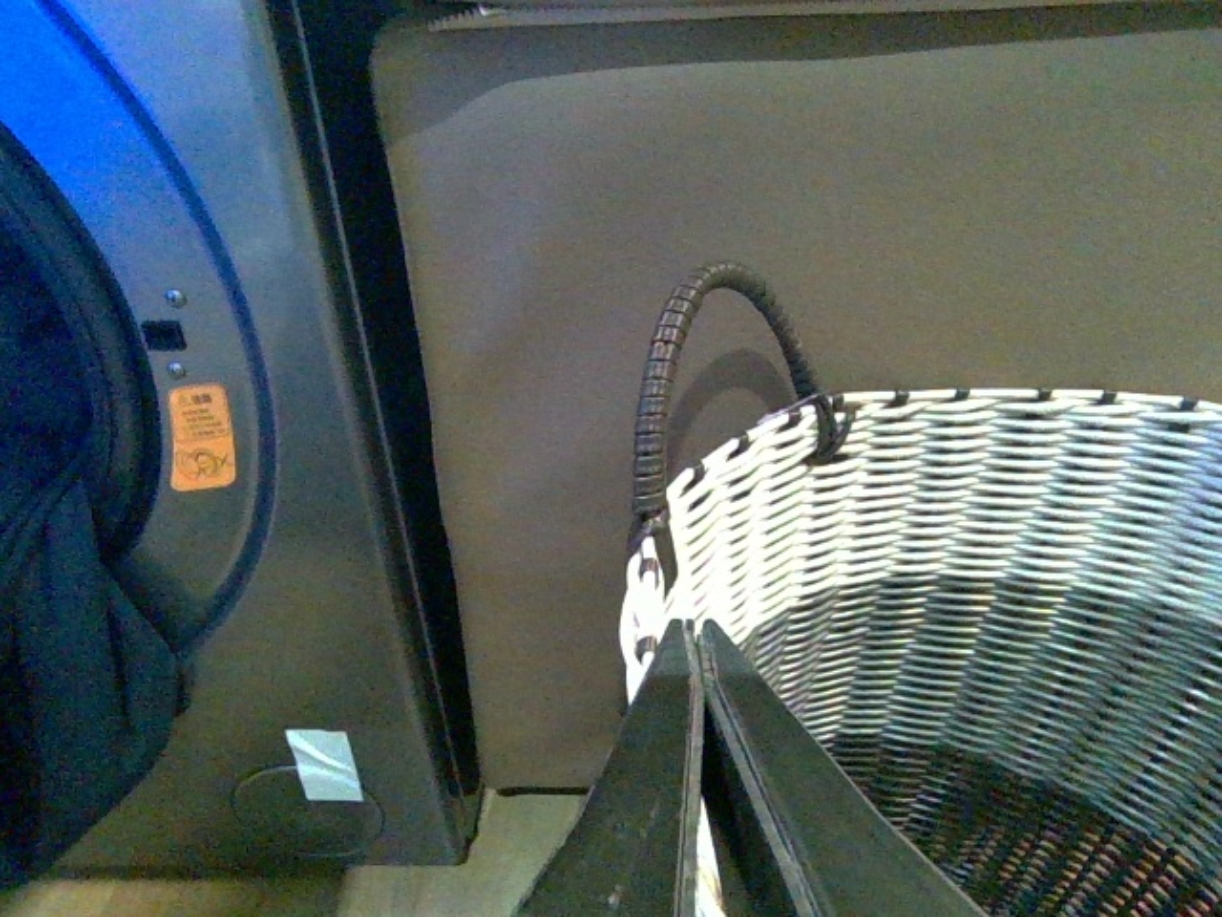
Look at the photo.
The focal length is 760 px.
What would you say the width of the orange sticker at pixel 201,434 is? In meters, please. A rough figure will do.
0.04 meters.
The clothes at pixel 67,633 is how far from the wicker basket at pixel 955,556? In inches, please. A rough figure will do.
20 inches.
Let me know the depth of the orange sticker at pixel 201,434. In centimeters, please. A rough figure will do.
41 centimeters.
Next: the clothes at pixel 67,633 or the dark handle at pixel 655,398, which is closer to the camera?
The dark handle.
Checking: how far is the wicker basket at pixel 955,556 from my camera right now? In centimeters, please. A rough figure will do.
45 centimeters.
